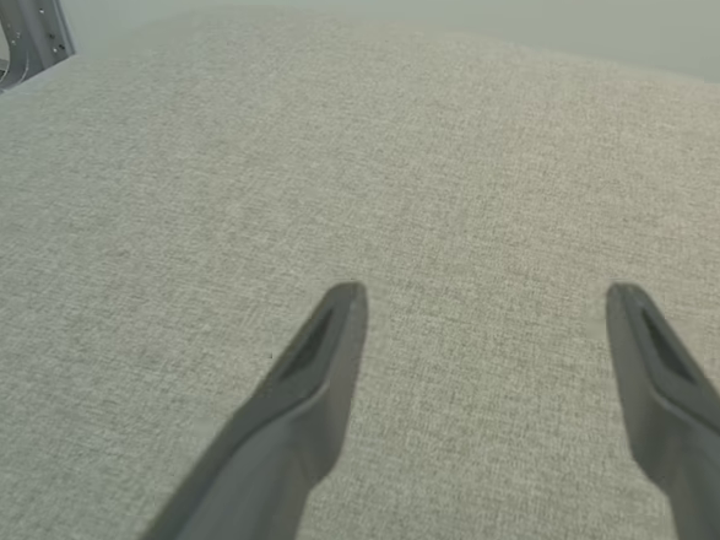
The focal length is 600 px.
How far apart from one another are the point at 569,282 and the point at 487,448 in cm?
7.3

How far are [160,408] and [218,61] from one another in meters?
0.227

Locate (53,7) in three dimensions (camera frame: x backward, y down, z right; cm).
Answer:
(-82.3, -33.1, -38.2)

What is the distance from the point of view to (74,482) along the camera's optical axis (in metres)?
0.167

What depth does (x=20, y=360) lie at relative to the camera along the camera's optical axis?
0.195 metres

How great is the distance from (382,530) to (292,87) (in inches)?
9.19

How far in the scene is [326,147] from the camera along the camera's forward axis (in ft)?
0.892

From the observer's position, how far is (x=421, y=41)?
37.1 cm

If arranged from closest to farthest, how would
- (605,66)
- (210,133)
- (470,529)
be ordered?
(470,529), (210,133), (605,66)

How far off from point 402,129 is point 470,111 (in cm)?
4.2

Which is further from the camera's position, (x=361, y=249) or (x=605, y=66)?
(x=605, y=66)

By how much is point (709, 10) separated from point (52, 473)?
2.308 ft

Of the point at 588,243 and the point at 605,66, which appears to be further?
the point at 605,66

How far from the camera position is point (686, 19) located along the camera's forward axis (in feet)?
1.981

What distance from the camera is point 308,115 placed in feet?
0.967

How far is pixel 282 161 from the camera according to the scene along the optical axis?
0.869 feet

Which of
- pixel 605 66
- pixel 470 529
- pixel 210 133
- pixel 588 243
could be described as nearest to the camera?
pixel 470 529

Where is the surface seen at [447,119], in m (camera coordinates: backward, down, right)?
(-0.292, -0.074, 0.043)

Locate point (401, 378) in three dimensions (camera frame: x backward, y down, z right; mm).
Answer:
(-182, 33, 13)

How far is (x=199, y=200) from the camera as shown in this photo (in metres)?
0.247

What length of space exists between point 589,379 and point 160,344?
0.434ft

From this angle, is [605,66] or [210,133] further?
[605,66]

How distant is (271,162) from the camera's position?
0.870 ft
